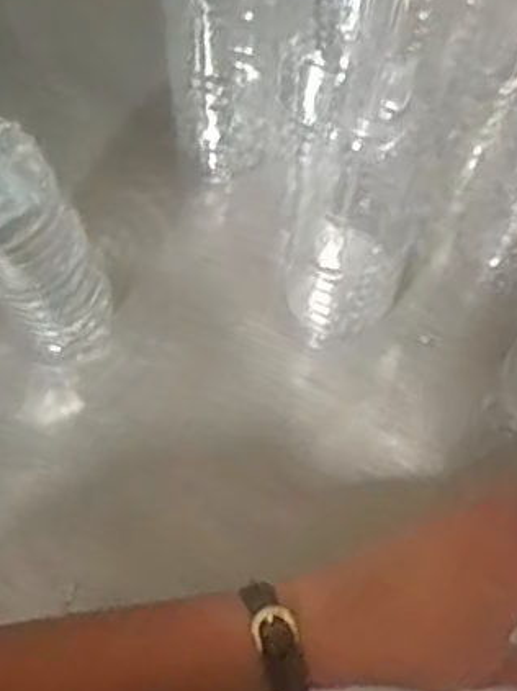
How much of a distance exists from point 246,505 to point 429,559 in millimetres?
145

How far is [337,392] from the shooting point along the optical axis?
1.813 ft

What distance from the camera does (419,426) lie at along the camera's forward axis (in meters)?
0.54

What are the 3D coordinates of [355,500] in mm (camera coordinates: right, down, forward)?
(54, 86, 533)

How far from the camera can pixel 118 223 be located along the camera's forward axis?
58.2cm

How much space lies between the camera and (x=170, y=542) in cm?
52.3

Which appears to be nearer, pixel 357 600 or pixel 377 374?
pixel 357 600

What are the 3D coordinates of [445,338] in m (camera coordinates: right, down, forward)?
(0.107, -0.004, 0.558)

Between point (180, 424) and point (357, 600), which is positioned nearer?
point (357, 600)

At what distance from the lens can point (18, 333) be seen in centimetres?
55.5

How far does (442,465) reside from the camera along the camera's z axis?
0.54 m

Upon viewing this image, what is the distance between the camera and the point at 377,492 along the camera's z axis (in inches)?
21.01

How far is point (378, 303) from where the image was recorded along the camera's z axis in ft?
1.80

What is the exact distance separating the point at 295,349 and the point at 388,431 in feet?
0.23

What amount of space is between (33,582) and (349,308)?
232 millimetres

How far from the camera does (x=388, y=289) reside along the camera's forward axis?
548 millimetres

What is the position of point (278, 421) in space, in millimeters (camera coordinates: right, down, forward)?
(11, 44, 550)

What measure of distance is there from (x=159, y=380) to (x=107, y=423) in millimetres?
39

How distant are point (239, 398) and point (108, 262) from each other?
11.3 centimetres
